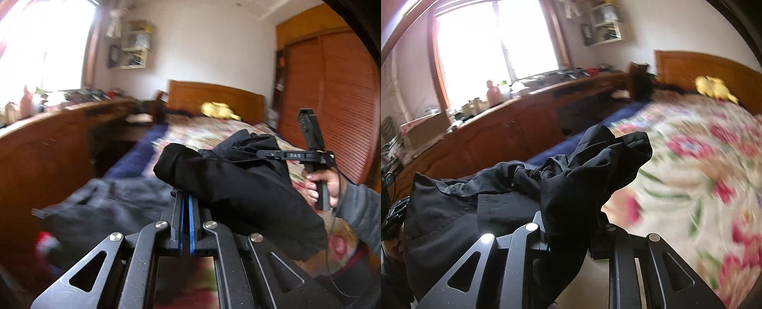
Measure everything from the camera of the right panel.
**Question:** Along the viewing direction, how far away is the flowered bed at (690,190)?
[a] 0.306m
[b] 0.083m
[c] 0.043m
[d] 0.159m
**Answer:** [a] 0.306m

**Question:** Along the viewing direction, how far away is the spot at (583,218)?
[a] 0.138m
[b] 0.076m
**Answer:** [b] 0.076m

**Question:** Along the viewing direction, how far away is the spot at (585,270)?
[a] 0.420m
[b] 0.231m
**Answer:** [b] 0.231m

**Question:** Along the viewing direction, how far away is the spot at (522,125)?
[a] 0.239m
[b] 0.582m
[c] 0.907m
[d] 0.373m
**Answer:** [c] 0.907m

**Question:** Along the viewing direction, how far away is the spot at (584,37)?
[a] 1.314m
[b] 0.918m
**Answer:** [a] 1.314m

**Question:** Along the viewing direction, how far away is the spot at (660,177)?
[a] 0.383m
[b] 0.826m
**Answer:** [a] 0.383m

